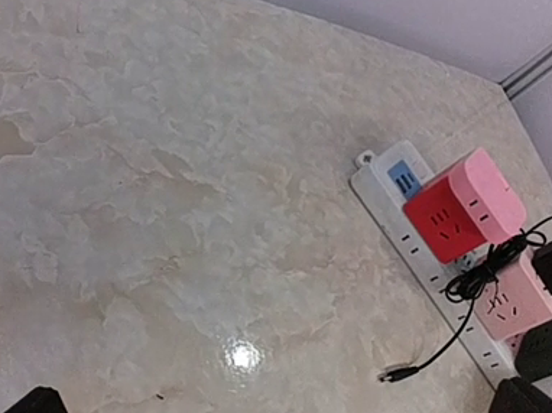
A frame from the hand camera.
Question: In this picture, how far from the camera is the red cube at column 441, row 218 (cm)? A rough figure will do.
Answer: 37 cm or so.

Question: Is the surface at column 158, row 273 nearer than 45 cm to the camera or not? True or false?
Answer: True.

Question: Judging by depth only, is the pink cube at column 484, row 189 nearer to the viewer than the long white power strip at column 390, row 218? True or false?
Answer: True.

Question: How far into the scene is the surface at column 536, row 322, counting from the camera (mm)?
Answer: 366 mm from the camera.

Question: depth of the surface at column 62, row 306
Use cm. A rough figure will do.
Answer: 24 cm from the camera.

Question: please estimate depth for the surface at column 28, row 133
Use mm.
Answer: It's 271 mm away.

